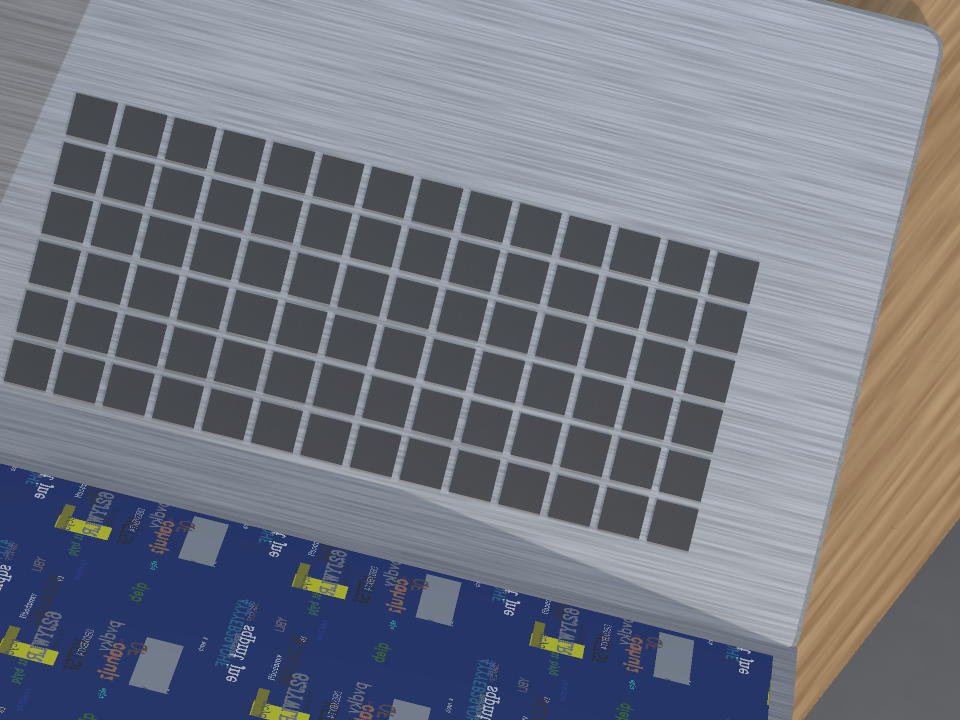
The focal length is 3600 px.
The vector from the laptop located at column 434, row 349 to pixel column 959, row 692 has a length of 0.78 m.
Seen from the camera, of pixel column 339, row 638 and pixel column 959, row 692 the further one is pixel column 959, row 692.
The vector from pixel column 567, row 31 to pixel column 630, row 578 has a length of 0.21 m.
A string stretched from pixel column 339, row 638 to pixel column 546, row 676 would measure 0.08 m.
